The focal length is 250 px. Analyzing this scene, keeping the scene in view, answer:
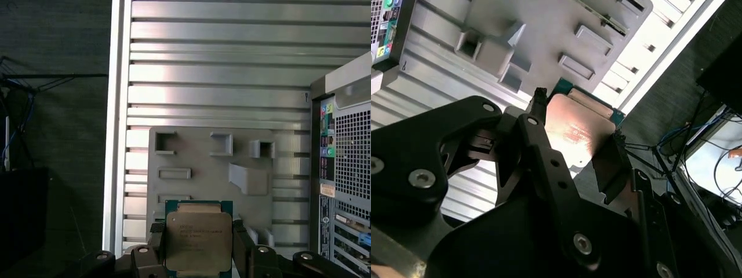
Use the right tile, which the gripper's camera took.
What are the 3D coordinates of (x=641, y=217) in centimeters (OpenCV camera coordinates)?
(3.0, 2.7, 8.4)

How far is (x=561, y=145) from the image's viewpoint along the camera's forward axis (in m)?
0.150

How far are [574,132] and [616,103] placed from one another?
29.2 centimetres

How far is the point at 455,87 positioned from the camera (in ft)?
1.328

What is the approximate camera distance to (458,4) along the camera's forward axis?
13.29 inches

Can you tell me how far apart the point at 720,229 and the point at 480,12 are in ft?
4.089

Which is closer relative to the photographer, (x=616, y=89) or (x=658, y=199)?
(x=658, y=199)

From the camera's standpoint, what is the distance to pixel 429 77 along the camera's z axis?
0.395 meters

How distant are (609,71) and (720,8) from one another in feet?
3.439

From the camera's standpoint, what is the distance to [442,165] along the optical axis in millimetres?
70

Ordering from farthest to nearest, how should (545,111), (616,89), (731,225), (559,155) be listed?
(731,225) → (616,89) → (545,111) → (559,155)

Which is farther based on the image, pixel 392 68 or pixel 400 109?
pixel 400 109

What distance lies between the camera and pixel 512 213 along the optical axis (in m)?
0.070

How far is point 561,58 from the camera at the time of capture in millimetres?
358

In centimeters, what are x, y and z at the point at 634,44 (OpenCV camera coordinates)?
(11.7, -14.2, 36.5)

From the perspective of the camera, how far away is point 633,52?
0.372 metres

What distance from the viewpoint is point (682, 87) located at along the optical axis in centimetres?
127.6

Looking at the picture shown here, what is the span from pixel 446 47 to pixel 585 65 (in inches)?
8.41

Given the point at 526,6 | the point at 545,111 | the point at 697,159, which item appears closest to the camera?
the point at 545,111

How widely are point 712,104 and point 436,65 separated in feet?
4.544

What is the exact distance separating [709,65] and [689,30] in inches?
41.43

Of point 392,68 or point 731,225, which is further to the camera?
point 731,225

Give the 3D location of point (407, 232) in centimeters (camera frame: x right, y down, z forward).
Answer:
(-3.6, 2.3, 5.9)
